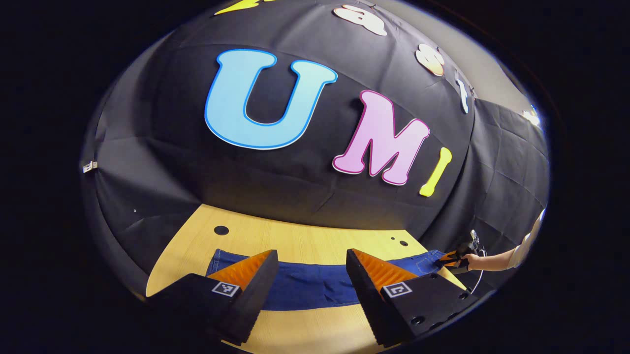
What depth does the camera see the spot at pixel (186, 188) at (inches)? 17.1 inches.
The jeans seen at (315, 285) are how far from the tabletop seen at (305, 241) (inches)? 8.3 inches.
What's the depth to the tabletop seen at (305, 241) (inches)? 21.6 inches.
Along the camera's depth axis, how much farther is the spot at pixel (444, 157) than the spot at pixel (324, 94) (inches)? 7.4 inches.
For this photo, is the spot at pixel (401, 274) or the jeans seen at (315, 285) closer to the camera? The spot at pixel (401, 274).
Please identify which of the spot at pixel (310, 109) and the spot at pixel (385, 172) is nearest the camera. The spot at pixel (310, 109).
